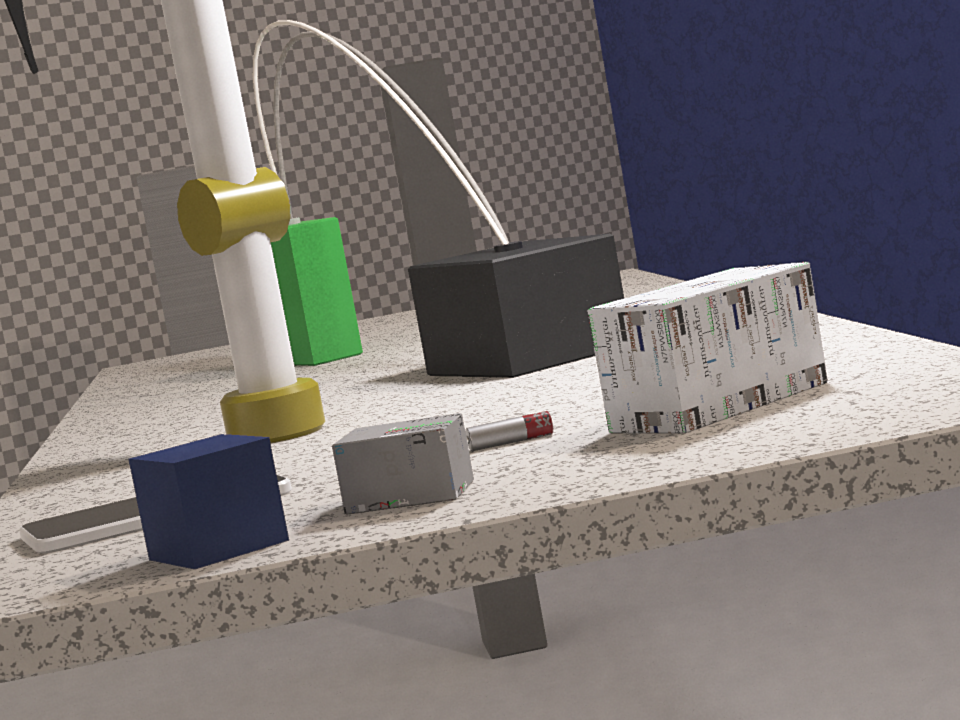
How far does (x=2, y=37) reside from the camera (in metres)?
4.582

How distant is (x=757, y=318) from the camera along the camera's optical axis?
41.82 inches

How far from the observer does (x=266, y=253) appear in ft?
4.172

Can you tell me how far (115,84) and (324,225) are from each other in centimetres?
320.0

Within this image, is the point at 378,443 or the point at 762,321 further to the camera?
the point at 762,321

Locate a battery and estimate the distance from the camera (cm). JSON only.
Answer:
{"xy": [509, 431], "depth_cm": 108.5}

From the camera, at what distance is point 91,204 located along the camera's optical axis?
15.469 feet

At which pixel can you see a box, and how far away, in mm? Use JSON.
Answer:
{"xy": [403, 464], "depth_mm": 952}

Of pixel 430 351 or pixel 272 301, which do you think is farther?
pixel 430 351

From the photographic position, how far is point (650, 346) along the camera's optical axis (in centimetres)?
102.6

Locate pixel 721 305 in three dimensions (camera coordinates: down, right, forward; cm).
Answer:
(-3.1, 13.5, 104.2)

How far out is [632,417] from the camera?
104.8 cm

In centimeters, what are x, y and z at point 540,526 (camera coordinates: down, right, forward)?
(7.9, 2.9, 88.7)

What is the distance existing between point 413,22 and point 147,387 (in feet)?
11.952

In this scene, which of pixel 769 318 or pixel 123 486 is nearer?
pixel 769 318

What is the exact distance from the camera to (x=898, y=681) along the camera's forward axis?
9.046ft

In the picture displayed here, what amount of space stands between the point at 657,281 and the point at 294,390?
73.4cm

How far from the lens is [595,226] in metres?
5.670

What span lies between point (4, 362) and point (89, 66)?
782 mm
